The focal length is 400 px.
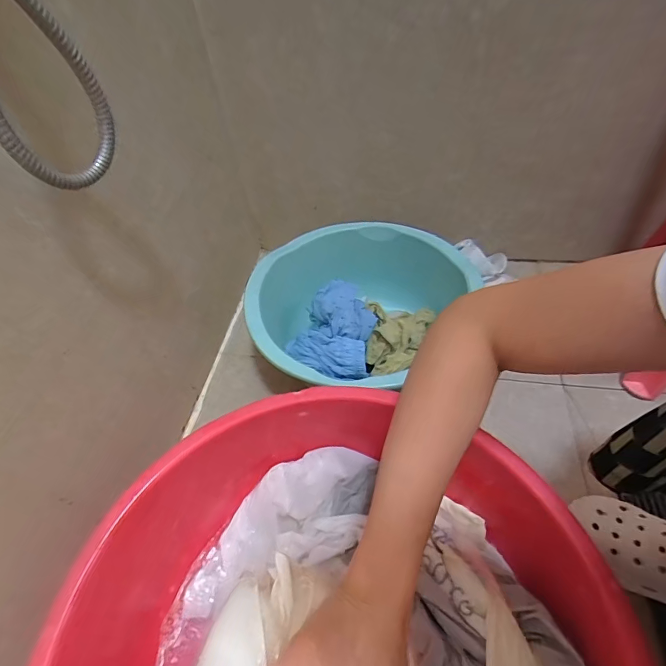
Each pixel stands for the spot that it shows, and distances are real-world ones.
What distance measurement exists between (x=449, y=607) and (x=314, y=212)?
75.9 cm

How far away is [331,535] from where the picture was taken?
1.718 feet

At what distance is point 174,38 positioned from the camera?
1.941ft

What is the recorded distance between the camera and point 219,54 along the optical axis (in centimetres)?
67.1

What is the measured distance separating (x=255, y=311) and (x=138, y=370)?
18.4 centimetres

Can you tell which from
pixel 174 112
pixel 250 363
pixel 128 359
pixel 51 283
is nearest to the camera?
pixel 51 283

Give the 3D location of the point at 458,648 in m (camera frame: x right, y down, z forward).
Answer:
(0.117, 0.296, 0.375)

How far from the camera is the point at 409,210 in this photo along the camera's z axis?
852 millimetres

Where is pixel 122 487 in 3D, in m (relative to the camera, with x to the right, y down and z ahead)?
(-0.282, 0.207, 0.538)

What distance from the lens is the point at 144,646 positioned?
1.474 ft

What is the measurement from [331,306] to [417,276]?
19.0 centimetres

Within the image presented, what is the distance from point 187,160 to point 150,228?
13.8cm

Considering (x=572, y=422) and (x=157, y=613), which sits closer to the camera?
(x=157, y=613)

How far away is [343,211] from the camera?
0.888 m

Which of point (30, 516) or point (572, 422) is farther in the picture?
point (572, 422)

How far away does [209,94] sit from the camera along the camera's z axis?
698 mm

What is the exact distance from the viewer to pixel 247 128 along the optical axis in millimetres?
755

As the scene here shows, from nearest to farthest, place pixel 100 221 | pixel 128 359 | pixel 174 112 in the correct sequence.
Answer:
pixel 100 221 < pixel 128 359 < pixel 174 112

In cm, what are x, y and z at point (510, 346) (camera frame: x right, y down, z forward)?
(13.4, 1.0, 30.2)

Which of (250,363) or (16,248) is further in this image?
(250,363)

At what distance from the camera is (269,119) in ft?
2.433

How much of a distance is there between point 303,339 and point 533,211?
54.1cm

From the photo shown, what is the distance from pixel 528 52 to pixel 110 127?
28.01 inches
